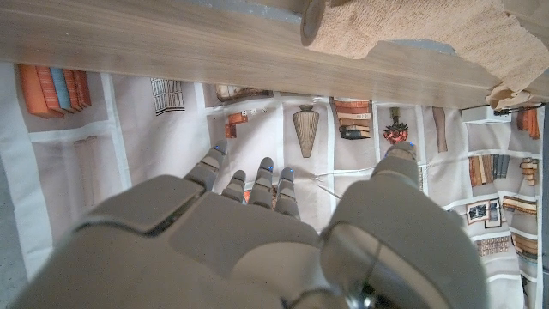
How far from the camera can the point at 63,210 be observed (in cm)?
39.0

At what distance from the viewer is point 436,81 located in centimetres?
44.0

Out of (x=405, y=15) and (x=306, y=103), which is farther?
(x=306, y=103)

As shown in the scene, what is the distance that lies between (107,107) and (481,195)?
3.869ft

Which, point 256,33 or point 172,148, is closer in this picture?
point 256,33

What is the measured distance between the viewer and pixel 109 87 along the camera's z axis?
1.276ft

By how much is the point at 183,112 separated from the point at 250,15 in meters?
0.289

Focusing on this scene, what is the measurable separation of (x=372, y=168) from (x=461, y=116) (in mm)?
431

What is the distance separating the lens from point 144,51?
0.302m

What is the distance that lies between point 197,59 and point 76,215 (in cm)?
38.9

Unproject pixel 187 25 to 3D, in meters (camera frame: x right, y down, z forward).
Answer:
(-0.116, -0.161, 0.244)

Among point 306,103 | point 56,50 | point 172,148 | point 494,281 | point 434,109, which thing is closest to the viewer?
point 56,50

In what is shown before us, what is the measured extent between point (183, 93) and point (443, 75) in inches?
22.45

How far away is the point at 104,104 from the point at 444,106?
3.198 feet

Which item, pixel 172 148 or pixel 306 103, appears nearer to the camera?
pixel 172 148

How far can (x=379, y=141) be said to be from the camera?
0.598 meters

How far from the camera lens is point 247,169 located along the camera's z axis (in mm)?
483

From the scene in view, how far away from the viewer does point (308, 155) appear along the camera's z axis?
538 millimetres

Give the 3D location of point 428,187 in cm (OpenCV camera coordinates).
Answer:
(51.4, 8.4, 65.1)

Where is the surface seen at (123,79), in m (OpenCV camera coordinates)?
(-0.321, -0.157, 0.396)

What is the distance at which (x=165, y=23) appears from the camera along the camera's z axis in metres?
0.241

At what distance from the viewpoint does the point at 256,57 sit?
0.323 metres

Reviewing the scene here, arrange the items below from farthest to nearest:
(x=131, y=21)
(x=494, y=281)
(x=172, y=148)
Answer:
(x=494, y=281) → (x=172, y=148) → (x=131, y=21)
